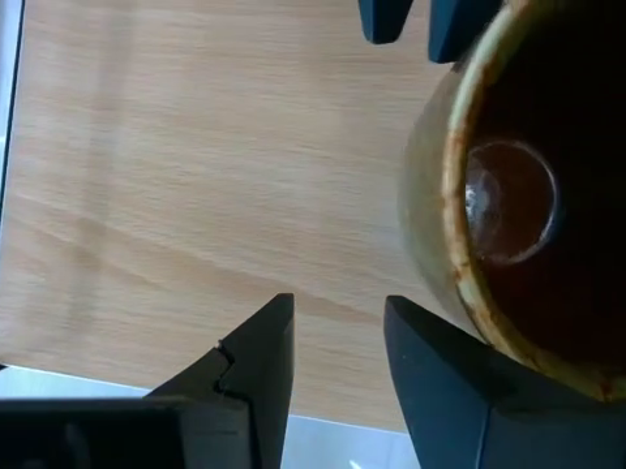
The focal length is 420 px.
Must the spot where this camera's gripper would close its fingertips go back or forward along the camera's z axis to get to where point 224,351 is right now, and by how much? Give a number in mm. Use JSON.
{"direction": "back", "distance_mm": 37}

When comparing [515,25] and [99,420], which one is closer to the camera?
[99,420]

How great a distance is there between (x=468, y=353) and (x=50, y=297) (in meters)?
0.196

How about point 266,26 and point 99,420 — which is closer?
point 99,420

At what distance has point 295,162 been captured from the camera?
194 millimetres

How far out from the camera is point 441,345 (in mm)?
76

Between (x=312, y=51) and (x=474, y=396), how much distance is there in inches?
6.68

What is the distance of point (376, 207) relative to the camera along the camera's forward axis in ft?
0.635

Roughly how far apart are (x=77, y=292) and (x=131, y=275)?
0.027m

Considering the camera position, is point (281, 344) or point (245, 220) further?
point (245, 220)

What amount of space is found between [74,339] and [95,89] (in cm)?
11.8

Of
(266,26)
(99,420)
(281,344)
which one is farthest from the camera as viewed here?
(266,26)

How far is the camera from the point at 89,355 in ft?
0.647

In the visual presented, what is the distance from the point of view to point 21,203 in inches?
7.64

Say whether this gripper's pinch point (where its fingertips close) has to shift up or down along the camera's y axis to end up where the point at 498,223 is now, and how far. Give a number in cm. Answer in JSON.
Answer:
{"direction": "up", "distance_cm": 2.5}

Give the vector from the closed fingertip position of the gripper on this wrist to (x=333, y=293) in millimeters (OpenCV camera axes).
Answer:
(2, 7, 86)

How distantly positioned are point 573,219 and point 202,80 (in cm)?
16.9

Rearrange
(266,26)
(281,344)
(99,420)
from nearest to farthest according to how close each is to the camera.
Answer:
1. (99,420)
2. (281,344)
3. (266,26)

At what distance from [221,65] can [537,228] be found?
15.6 cm

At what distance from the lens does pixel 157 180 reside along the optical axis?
0.638 ft

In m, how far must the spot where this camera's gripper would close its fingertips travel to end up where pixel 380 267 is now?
0.088

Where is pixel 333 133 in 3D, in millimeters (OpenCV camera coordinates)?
(9, -46, 193)

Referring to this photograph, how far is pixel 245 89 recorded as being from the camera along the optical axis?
0.632 feet

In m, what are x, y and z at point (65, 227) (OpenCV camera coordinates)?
(-0.117, -0.003, 0.195)

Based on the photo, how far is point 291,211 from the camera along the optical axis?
0.638ft

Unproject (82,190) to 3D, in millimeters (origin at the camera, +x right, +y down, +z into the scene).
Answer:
(-108, -20, 194)

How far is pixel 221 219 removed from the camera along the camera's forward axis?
0.639ft
